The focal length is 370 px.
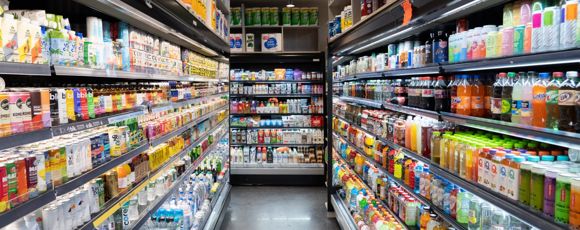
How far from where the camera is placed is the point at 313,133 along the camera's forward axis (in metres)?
7.06

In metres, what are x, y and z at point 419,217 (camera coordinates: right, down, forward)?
(1.03, 0.82, 2.98)

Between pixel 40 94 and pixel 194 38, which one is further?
pixel 194 38

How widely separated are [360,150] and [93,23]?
9.61ft

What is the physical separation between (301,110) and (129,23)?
484 centimetres

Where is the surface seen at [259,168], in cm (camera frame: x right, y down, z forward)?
(-57, 100, 702)

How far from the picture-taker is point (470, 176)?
203 cm

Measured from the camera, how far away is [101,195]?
2.12 metres

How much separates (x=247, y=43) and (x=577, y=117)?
19.4 feet

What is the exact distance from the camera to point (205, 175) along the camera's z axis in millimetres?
4676

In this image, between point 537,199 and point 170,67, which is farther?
point 170,67

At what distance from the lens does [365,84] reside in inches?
159

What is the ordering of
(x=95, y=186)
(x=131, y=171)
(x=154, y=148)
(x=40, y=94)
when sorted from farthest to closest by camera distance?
(x=154, y=148) > (x=131, y=171) > (x=95, y=186) > (x=40, y=94)

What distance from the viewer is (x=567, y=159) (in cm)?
168

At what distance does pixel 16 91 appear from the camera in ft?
4.89

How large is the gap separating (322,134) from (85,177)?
5484 mm

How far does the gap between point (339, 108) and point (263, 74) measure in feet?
7.07

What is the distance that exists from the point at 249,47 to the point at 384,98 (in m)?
3.90

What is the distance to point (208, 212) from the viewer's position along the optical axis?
429cm

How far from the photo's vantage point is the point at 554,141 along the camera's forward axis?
1431 mm

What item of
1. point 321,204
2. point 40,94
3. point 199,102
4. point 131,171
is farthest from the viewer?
point 321,204

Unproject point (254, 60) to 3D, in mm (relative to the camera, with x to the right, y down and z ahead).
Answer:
(-659, -1006, 6941)

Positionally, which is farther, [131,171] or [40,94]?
[131,171]
